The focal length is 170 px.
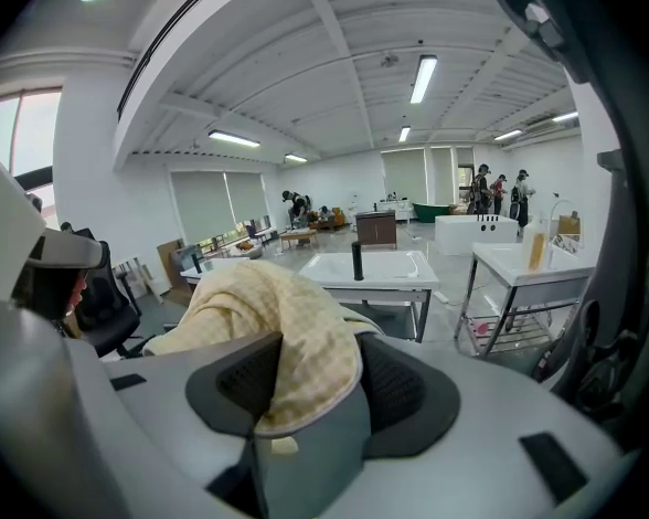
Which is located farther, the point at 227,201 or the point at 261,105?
the point at 227,201

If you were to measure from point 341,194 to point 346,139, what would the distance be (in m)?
1.731

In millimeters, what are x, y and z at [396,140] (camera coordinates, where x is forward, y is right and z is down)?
(4143, 2202, -3543)

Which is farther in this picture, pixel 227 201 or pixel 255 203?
pixel 255 203

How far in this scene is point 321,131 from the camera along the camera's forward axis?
3536 millimetres

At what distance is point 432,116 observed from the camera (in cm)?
273.1

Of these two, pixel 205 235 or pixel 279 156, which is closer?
pixel 205 235

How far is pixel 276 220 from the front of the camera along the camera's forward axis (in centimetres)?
593.8

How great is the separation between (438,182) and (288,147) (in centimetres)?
473.0

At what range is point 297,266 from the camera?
323.1 cm

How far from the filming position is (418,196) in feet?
15.661

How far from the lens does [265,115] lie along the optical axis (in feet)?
7.554

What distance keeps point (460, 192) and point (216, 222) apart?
7.432 metres

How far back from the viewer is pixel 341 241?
4308 millimetres

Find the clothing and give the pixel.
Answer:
(286, 322)

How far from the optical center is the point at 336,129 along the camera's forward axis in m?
3.467

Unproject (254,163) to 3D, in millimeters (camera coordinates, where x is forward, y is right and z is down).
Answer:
(4914, -2376, -3239)

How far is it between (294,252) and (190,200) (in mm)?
2853
